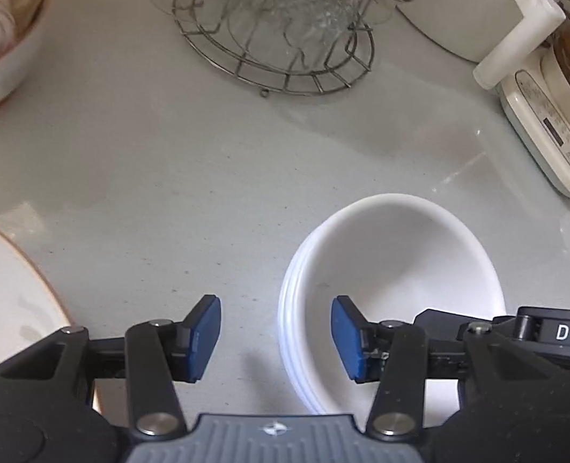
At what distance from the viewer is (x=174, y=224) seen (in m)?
0.218

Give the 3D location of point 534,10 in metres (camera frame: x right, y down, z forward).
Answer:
(0.209, -0.179, 0.249)

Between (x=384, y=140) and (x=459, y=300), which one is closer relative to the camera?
(x=459, y=300)

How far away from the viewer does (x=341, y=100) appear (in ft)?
0.948

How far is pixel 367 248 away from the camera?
0.632 ft

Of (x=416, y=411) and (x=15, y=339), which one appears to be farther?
(x=15, y=339)

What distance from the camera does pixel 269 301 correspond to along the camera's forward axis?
0.720 ft

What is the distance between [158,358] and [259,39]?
0.238 meters

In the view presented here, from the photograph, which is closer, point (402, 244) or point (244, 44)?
point (402, 244)

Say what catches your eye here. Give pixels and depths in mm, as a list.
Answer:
- bowls (391,271): 204 mm

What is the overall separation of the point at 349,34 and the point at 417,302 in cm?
23.6

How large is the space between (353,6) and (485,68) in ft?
0.571

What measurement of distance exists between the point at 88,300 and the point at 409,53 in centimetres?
33.5

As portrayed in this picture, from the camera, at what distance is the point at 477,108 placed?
345mm

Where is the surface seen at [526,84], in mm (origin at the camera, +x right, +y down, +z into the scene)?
(247, -145, 337)

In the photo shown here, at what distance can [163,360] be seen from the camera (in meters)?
0.084

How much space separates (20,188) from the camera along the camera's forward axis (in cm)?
19.5

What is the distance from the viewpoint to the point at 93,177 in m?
0.211
